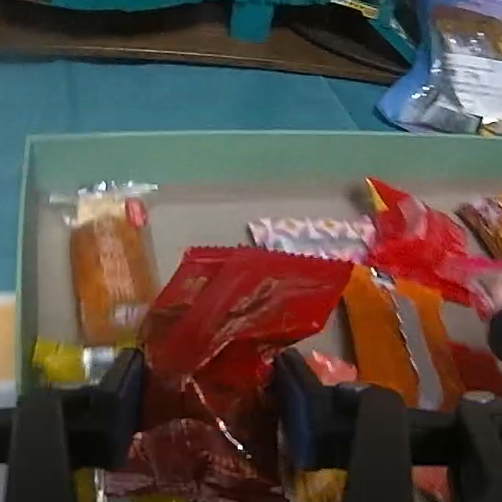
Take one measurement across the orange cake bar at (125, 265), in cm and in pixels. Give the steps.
True span ≈ 4.2 cm
Endpoints: (71, 267), (155, 264)
Span in pixels = √((155 - 71)² + (267 - 264)²) = 84 px
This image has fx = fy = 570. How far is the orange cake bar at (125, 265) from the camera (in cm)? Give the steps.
Distance from the camera = focal length × true span / span in pixels = 570 × 4.2 / 84 = 28.5 cm
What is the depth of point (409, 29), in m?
0.502
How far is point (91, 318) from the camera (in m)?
0.260
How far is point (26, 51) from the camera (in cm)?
45.8
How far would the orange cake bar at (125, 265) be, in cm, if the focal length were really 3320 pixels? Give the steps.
Distance from the camera = focal length × true span / span in pixels = 3320 × 4.2 / 84 = 166.0 cm
